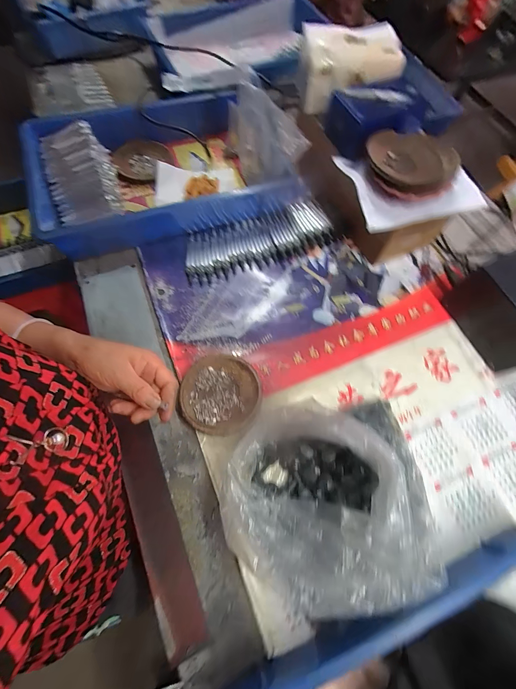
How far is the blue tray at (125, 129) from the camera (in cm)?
55.3
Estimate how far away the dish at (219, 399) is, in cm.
42.6
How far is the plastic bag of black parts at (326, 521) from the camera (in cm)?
34.2
